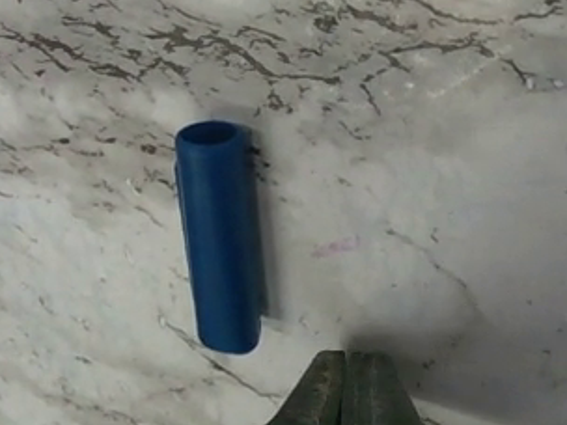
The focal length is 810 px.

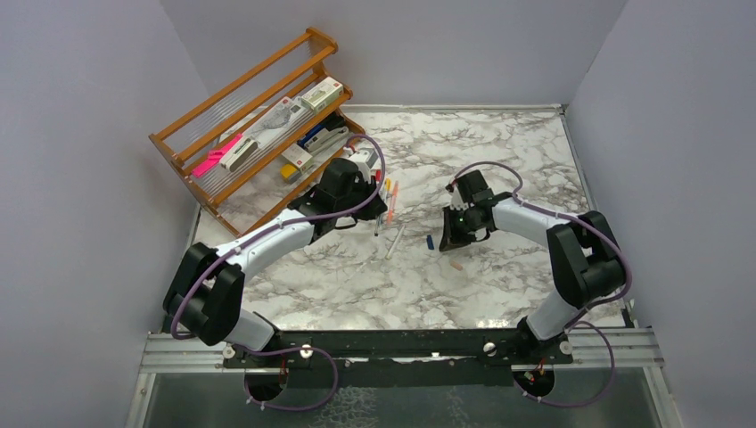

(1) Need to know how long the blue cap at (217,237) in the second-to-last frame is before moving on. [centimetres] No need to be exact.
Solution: 4 cm
